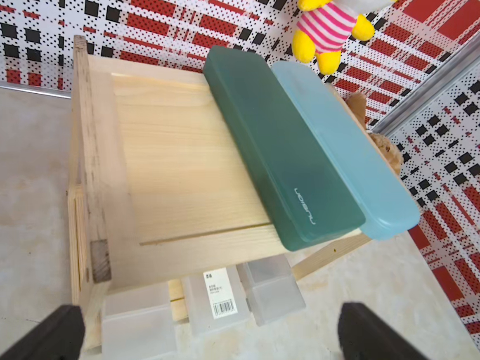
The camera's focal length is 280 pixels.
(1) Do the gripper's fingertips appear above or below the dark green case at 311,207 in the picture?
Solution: below
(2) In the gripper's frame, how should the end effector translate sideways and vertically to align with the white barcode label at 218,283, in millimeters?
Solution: right by 11 mm, down by 196 mm
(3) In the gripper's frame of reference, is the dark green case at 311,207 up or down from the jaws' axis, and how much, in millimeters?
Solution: down by 32 mm
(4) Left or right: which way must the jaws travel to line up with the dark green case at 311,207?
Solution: right
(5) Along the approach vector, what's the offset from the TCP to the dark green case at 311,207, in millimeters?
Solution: ~105 mm
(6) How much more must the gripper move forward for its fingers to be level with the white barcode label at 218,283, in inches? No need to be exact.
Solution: ~7 in
